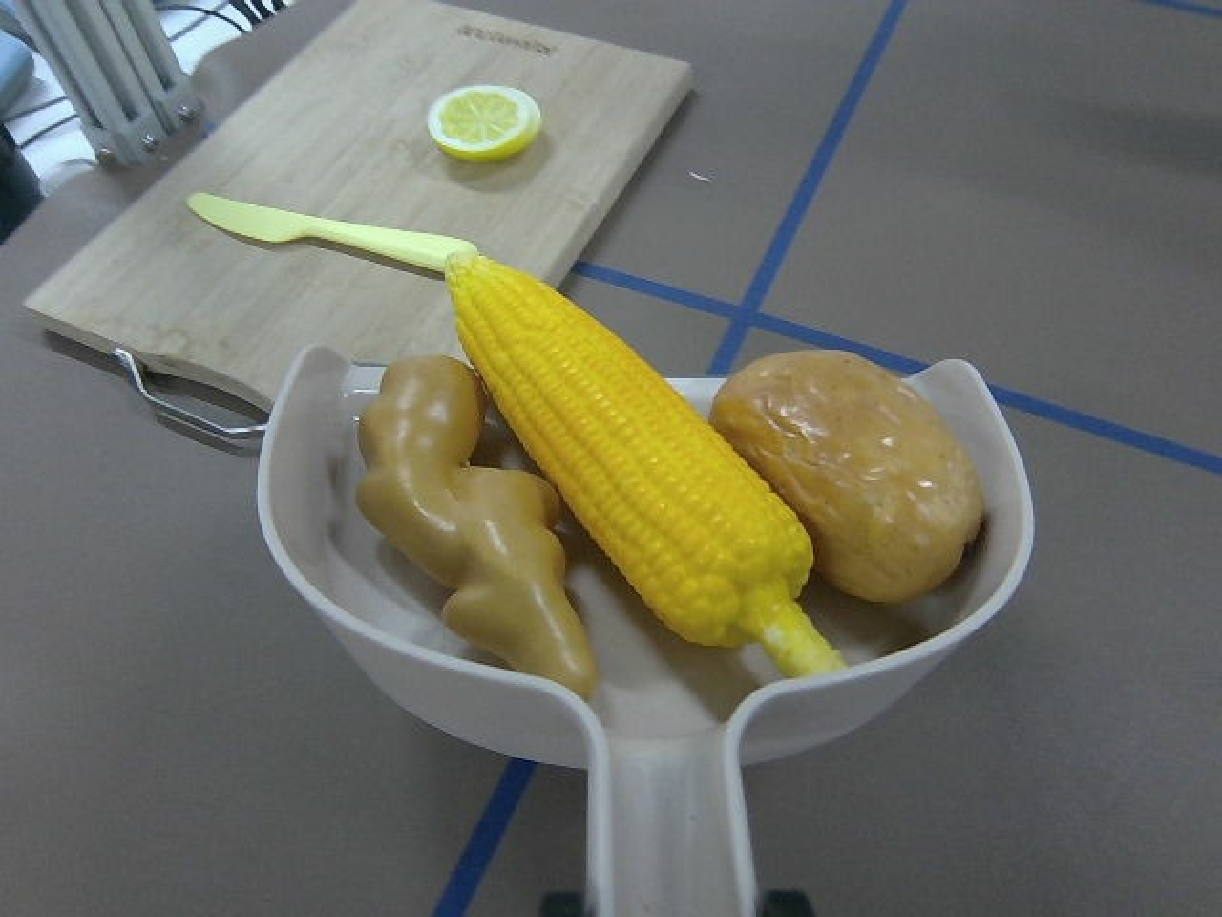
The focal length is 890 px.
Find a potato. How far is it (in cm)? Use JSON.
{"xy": [860, 453], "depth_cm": 23.8}
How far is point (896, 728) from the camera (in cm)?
33.5
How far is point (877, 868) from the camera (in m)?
0.31
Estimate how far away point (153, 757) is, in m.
0.34
